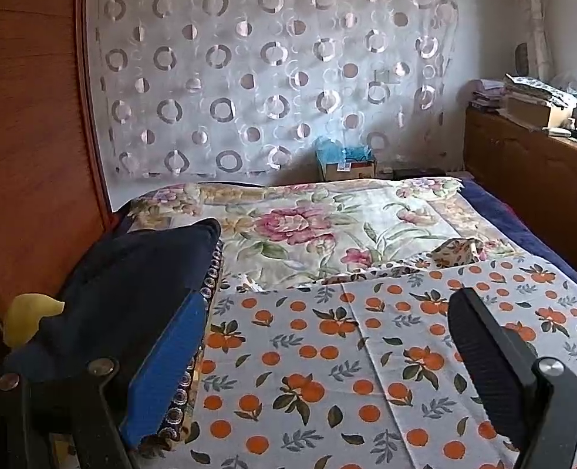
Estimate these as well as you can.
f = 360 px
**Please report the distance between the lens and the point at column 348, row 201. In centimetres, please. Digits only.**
133.3

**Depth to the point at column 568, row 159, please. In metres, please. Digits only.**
1.243

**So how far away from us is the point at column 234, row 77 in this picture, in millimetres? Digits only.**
1826

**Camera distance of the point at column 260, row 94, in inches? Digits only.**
74.1

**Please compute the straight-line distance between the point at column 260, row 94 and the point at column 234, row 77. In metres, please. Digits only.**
0.174

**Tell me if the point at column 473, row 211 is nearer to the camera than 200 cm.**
Yes.

